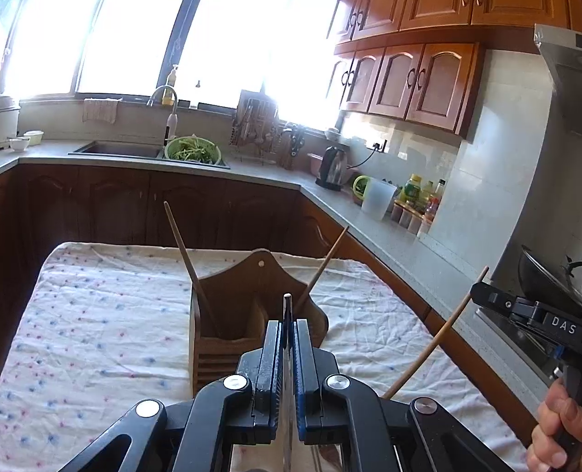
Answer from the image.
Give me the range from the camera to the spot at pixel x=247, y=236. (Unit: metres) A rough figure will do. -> roughly 1.42 m
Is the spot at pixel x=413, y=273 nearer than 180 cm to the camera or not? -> yes
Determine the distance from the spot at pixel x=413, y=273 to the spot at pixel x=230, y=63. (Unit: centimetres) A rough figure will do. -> roughly 172 cm
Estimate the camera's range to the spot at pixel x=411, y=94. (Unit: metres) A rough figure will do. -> roughly 1.09 m
